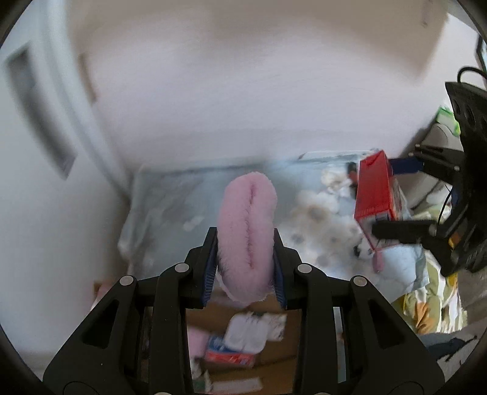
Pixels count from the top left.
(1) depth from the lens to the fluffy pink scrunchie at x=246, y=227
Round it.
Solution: 10 cm.
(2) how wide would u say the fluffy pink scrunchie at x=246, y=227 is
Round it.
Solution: 3 cm.
